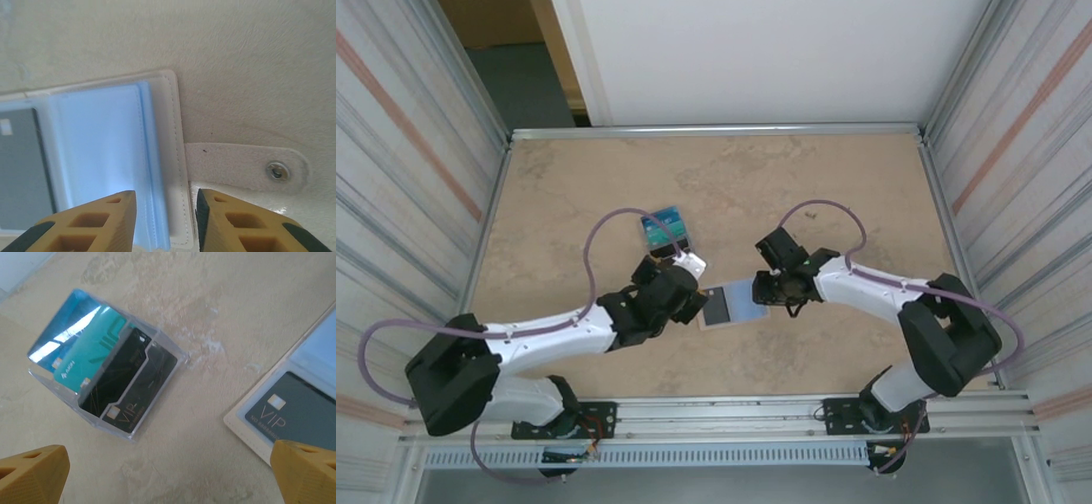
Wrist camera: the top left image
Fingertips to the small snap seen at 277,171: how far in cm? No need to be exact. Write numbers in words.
six centimetres
